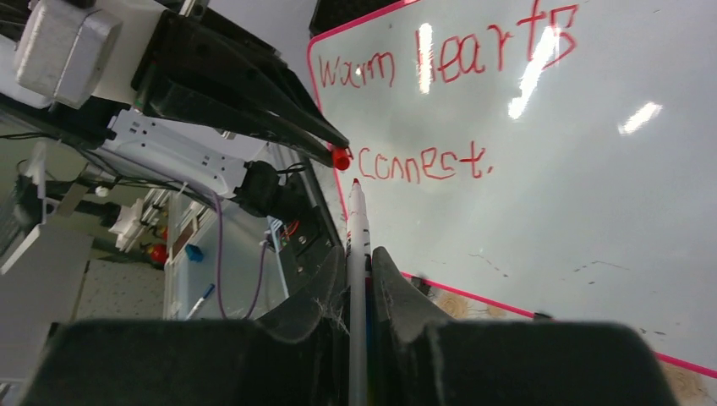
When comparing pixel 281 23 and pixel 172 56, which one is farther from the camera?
pixel 281 23

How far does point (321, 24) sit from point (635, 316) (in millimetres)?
551

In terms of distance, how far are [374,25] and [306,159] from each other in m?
0.46

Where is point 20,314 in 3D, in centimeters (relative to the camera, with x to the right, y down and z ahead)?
(-181.5, 56.8, 192.5)

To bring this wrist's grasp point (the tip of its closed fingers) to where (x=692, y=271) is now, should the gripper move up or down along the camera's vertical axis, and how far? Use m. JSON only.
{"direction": "down", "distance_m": 0.024}

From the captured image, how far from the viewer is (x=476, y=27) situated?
28.3 cm

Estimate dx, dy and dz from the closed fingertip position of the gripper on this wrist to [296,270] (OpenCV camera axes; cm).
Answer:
(-11.8, 9.5, 50.9)

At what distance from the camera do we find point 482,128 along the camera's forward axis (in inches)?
12.29

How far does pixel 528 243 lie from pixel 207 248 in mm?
833

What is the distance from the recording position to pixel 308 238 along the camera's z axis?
26.43 inches

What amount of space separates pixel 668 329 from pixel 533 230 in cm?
11.3

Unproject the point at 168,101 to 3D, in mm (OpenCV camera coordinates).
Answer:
(-110, -61, 207)

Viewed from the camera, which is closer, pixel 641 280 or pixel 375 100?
pixel 641 280

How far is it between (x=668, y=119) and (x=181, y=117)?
293 millimetres

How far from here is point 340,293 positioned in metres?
0.09

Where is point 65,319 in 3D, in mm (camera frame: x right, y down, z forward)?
(-1672, 631, 2037)

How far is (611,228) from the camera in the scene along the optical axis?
265 mm

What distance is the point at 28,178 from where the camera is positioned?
0.76 m

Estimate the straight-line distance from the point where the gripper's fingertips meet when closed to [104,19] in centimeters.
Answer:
15.2

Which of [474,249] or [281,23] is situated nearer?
[474,249]

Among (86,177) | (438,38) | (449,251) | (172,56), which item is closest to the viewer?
(172,56)

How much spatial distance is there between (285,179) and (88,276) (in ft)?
7.22

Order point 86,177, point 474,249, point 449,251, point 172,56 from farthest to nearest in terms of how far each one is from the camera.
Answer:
point 86,177 → point 449,251 → point 474,249 → point 172,56

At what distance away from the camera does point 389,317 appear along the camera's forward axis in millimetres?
75

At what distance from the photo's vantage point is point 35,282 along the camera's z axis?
2073 mm

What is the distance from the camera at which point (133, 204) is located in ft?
4.89

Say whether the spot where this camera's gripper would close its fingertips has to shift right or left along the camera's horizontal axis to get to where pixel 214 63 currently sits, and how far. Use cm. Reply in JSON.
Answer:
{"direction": "left", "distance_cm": 8.5}
